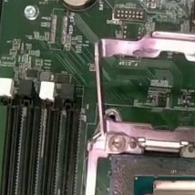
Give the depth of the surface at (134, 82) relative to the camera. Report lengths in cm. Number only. 19.0
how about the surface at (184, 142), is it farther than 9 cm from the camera yes
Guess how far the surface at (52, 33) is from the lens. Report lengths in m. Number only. 0.196
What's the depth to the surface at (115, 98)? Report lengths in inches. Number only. 7.5
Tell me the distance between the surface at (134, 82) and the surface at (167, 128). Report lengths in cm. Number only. 3.0
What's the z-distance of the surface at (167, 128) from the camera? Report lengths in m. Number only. 0.187
